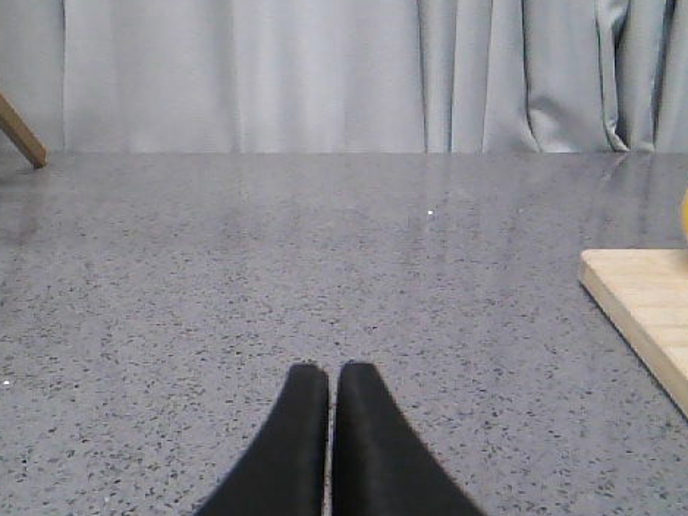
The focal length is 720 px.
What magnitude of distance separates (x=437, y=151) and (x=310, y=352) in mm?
451

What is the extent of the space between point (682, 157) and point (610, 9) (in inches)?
6.62

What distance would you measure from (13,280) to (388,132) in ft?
1.386

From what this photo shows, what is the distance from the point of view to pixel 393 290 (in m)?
0.429

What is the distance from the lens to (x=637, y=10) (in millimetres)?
689

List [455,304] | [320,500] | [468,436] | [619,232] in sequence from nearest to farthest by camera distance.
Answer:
1. [320,500]
2. [468,436]
3. [455,304]
4. [619,232]

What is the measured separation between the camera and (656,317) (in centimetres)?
35.1

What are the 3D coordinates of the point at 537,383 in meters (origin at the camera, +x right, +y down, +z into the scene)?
(0.087, 0.056, 0.333)

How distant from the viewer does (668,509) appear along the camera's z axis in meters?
0.259

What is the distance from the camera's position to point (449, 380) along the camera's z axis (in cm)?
33.5

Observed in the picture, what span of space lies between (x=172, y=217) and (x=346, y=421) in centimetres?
48.1

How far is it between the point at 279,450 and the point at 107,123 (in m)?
0.716

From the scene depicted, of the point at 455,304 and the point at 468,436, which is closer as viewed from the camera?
the point at 468,436

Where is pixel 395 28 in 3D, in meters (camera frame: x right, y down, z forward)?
(0.051, -0.229, 0.711)

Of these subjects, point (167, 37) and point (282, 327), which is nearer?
point (282, 327)

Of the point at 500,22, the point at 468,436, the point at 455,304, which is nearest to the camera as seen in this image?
the point at 468,436

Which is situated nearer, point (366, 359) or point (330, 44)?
point (366, 359)

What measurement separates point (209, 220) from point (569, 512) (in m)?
0.361

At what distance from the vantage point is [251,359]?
13.86 inches

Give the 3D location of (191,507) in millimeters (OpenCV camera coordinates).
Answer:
(-53, 86, 258)

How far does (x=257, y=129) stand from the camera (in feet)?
2.474

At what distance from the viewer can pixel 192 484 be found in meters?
0.269

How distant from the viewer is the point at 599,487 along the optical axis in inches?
10.60
